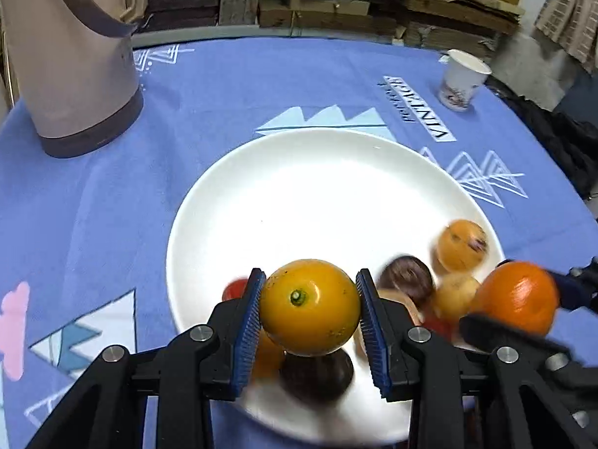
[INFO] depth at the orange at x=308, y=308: 92mm.
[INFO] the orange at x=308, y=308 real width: 35mm.
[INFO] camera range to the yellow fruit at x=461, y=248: 206mm.
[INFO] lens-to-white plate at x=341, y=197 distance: 271mm.
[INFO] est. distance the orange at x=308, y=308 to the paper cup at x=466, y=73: 432mm.
